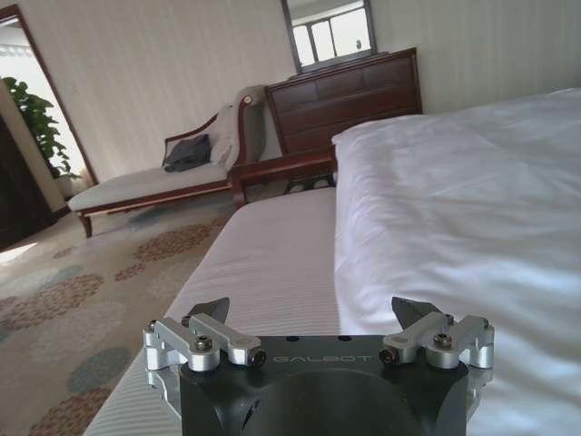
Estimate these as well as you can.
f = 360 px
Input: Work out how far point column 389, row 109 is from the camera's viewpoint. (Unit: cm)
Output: Close to 275.5 centimetres.
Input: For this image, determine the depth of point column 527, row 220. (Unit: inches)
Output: 18.6 inches or so.
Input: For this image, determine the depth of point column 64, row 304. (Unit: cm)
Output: 206.9 centimetres or so.
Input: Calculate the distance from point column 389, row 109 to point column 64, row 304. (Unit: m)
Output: My estimate is 2.572 metres.
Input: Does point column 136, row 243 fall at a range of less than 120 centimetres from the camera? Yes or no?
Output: no
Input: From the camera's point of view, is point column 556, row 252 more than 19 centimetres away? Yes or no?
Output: yes
